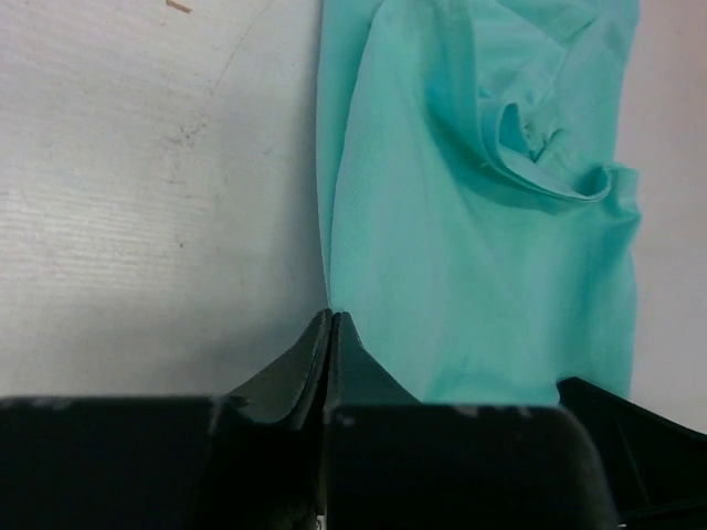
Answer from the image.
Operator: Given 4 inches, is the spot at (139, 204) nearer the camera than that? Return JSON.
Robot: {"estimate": false}
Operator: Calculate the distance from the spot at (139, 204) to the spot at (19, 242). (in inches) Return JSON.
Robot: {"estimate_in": 1.7}
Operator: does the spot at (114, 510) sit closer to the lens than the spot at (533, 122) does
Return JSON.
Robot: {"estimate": true}
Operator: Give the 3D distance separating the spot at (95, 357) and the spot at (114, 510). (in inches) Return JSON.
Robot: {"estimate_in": 6.2}
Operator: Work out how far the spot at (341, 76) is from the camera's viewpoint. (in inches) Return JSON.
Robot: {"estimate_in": 8.4}
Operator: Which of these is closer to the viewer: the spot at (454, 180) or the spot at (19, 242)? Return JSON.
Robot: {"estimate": "spot at (19, 242)"}
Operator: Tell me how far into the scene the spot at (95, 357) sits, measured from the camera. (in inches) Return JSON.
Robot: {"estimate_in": 6.4}
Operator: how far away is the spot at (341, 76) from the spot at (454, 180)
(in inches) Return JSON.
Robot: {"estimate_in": 3.3}
